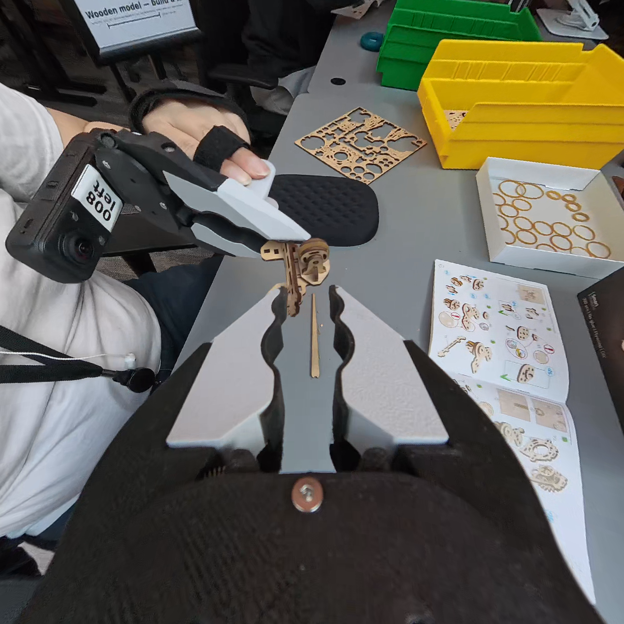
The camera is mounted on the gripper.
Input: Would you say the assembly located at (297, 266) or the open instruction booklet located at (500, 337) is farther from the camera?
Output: the open instruction booklet
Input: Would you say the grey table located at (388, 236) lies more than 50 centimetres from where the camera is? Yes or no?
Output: no
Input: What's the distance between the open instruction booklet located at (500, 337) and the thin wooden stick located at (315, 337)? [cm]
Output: about 20.5 centimetres
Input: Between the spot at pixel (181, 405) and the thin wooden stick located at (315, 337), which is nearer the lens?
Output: the spot at pixel (181, 405)
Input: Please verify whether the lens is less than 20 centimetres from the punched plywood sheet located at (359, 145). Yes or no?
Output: no
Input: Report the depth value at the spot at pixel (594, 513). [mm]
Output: about 226 millimetres
